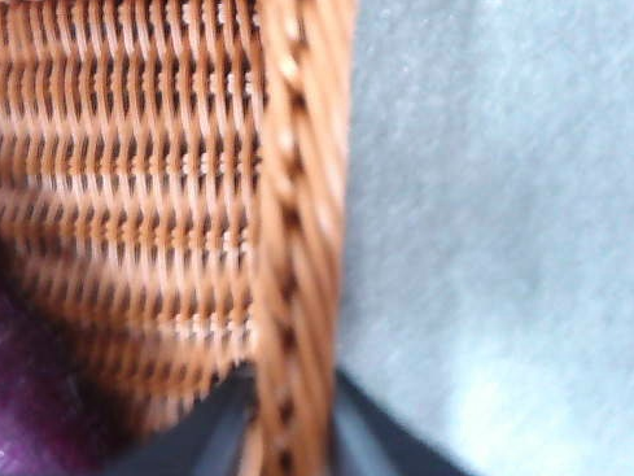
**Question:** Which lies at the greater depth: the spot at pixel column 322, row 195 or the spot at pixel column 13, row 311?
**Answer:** the spot at pixel column 13, row 311

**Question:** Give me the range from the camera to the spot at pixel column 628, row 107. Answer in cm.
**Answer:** around 14.6 centimetres

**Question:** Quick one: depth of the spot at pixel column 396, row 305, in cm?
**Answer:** around 16.0 centimetres

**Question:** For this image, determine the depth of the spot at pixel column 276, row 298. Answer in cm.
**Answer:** around 10.3 centimetres

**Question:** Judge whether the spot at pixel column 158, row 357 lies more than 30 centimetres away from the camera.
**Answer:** no

